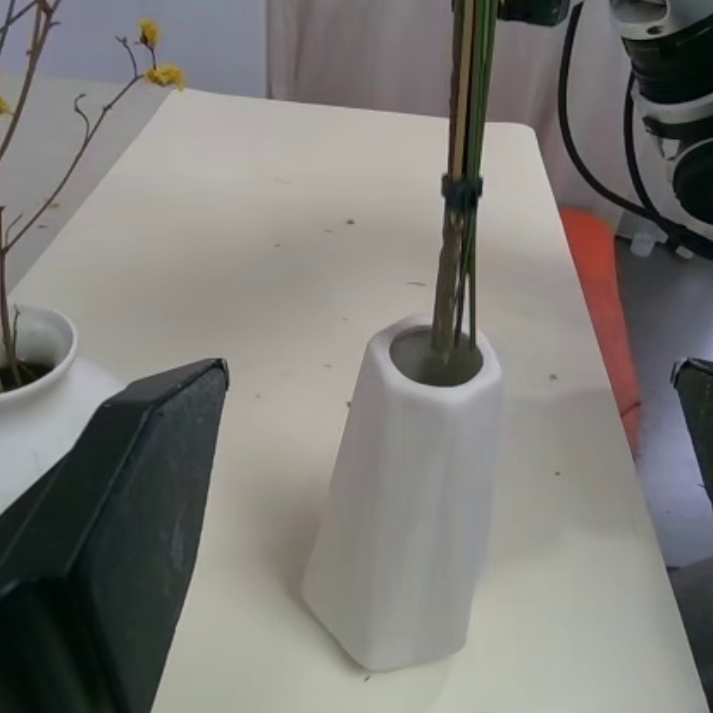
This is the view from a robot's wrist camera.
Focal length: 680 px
- how wide would u say the rounded white vase at [402, 543] is
Answer in meters.
- 0.055 m
- From the camera, how far is the rounded white vase at [402, 543]? Answer in meters.
- About 0.224 m from the camera.
